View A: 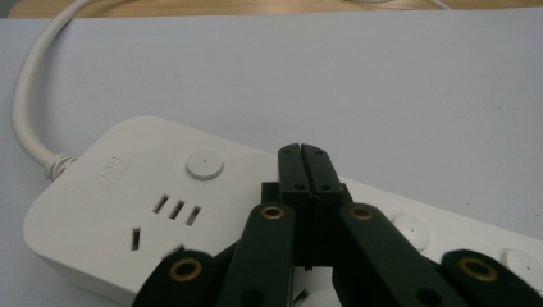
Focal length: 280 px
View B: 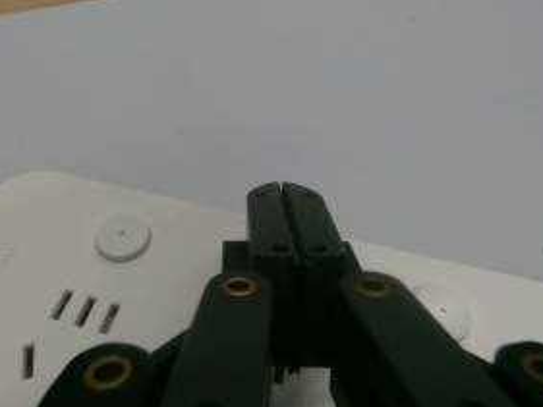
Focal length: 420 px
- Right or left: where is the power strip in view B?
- Left
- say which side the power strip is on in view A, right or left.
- Left
